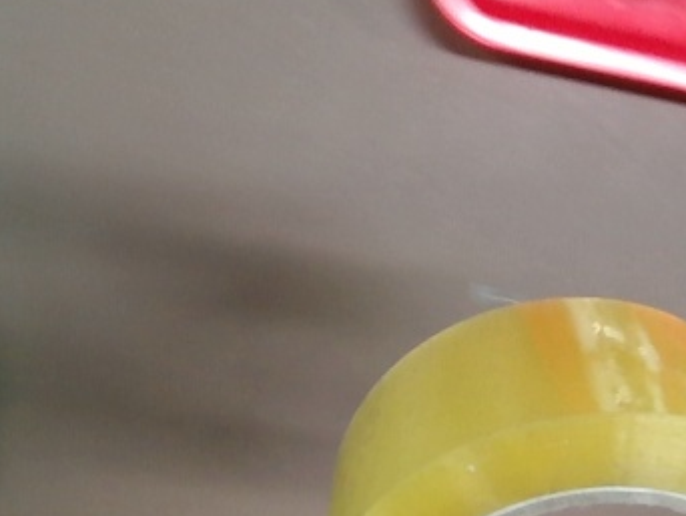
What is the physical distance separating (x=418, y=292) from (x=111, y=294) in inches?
6.11

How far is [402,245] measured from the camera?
0.401 m

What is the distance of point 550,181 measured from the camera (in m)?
0.398

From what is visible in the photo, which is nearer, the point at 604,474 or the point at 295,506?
the point at 604,474

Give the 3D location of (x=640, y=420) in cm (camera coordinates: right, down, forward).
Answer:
(4.6, 2.5, 11.6)

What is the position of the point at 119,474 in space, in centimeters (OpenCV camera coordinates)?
(-12.0, 11.7, 41.7)

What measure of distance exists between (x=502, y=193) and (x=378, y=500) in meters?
0.292

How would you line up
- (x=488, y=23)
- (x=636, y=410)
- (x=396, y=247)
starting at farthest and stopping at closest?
(x=396, y=247)
(x=488, y=23)
(x=636, y=410)

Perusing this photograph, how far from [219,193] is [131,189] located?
4.2 centimetres

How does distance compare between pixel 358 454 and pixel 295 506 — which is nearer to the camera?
pixel 358 454

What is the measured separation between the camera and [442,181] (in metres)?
0.396

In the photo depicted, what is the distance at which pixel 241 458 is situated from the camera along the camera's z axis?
1.375ft

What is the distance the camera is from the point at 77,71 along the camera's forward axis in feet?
1.239

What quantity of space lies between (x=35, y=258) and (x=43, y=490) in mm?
126

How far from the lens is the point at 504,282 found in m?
0.407

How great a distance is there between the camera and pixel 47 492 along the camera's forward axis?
1.368 ft

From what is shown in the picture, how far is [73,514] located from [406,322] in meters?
0.209

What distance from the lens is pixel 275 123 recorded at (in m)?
0.387

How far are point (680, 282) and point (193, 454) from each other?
280 mm

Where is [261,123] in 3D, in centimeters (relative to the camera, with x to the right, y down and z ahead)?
(-3.8, -6.4, 38.7)

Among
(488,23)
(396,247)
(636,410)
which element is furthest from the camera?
(396,247)

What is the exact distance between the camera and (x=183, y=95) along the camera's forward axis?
38.3 centimetres

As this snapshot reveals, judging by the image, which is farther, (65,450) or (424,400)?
(65,450)
